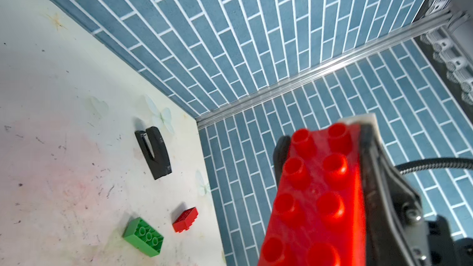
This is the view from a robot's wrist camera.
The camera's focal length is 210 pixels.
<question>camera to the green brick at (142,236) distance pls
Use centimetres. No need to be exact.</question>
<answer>35 cm</answer>
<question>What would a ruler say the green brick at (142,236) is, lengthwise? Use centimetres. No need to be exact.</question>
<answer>7 cm</answer>
